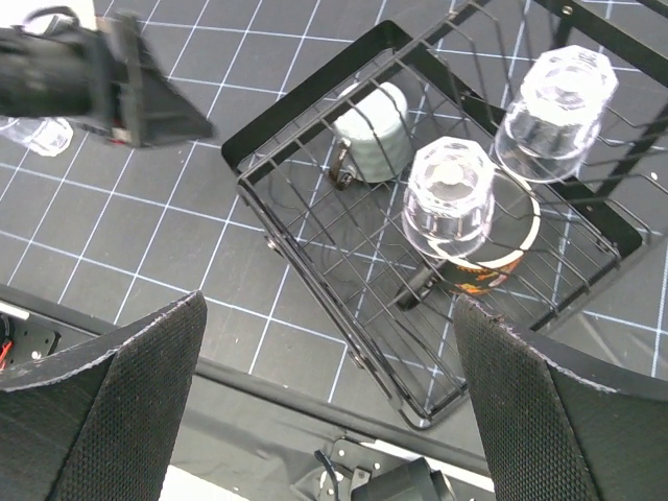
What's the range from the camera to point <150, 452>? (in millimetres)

106 millimetres.

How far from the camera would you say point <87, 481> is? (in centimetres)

8.0 centimetres.

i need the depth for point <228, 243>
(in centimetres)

55.7 centimetres.

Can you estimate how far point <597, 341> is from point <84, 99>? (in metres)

0.531 metres.

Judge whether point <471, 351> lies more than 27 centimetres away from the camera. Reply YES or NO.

NO.

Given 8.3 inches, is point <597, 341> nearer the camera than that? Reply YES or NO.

NO.

